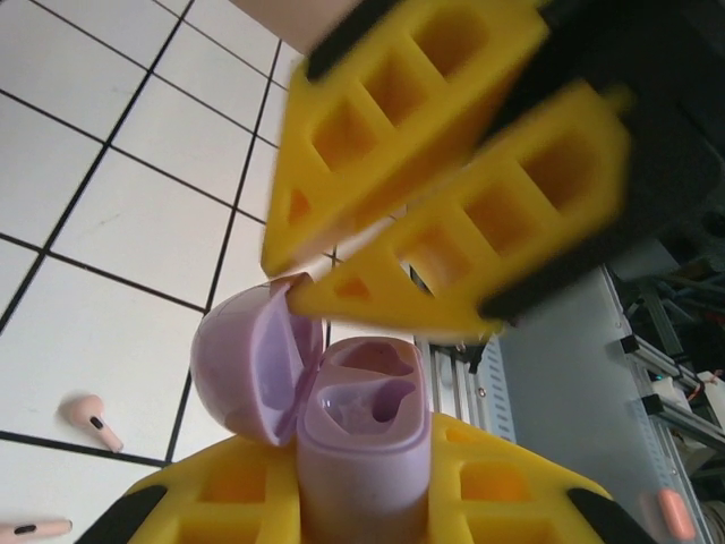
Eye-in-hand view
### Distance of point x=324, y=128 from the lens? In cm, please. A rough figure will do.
8 cm

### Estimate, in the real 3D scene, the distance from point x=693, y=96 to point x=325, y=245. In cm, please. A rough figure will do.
6 cm

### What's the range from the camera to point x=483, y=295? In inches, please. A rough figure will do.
3 in

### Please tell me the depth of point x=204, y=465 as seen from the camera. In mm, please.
68 mm

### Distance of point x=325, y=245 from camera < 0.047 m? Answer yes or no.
no

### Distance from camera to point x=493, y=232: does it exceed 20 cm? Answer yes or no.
no

